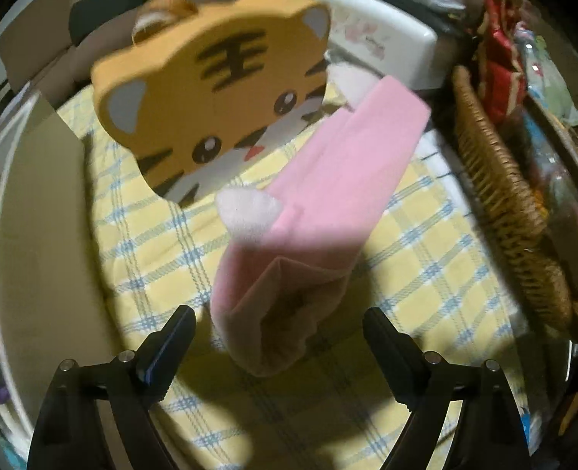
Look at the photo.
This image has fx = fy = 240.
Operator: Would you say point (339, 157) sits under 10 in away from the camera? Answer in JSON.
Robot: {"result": true}
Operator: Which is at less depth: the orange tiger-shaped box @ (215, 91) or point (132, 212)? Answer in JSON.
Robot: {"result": "orange tiger-shaped box @ (215, 91)"}
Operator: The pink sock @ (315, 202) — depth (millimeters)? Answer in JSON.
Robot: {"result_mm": 144}
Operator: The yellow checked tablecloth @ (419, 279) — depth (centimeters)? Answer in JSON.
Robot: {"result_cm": 14.2}
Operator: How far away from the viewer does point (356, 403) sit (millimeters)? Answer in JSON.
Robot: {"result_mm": 116}
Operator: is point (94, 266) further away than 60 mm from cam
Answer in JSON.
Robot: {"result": true}
